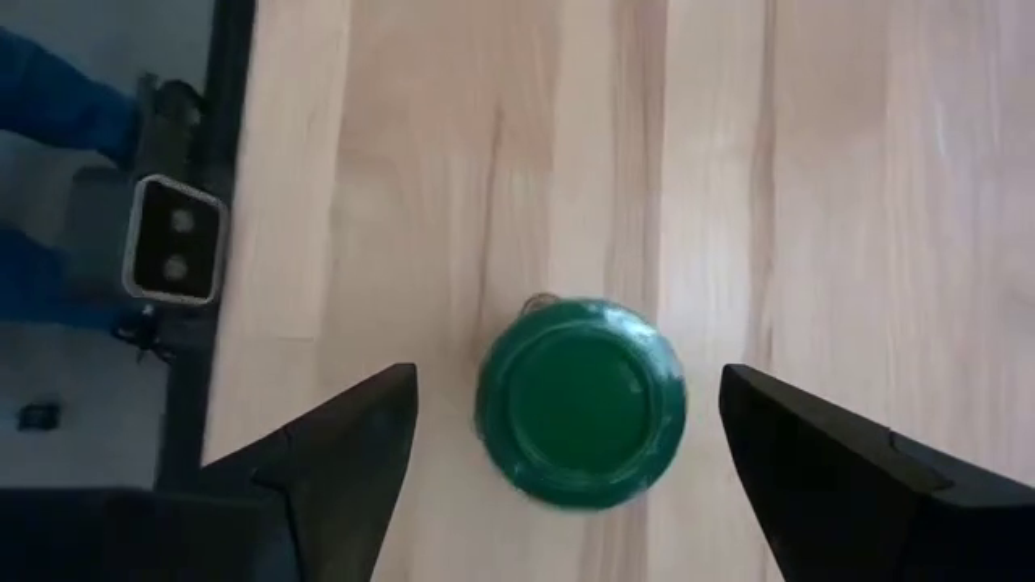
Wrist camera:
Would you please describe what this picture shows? A round, glossy green object sits on a light striped wooden surface between two black gripper fingers, with some dark equipment and blue shapes blurred at the left.
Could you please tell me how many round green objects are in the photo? There is one round green object.
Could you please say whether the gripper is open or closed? It is open.
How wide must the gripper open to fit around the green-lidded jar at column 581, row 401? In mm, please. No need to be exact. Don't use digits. forty-four millimetres
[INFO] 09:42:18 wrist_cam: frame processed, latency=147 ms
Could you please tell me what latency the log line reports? 147 ms
